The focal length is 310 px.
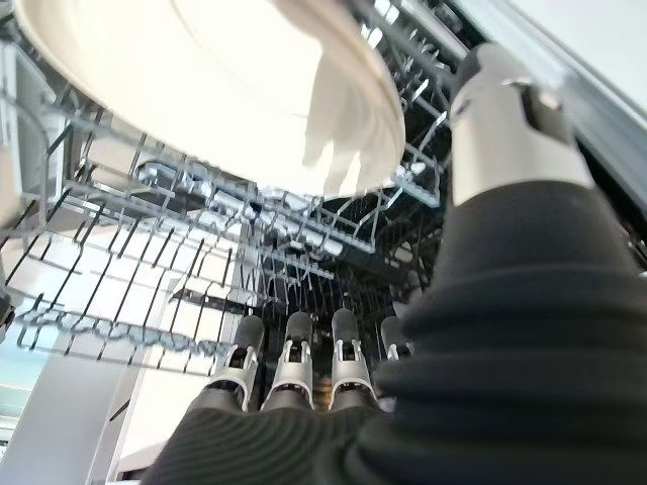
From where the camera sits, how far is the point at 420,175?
301mm

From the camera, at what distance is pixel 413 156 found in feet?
0.992

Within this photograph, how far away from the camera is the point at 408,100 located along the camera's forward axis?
284 mm

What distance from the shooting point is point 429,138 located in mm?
302

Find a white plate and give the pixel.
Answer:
(232, 91)
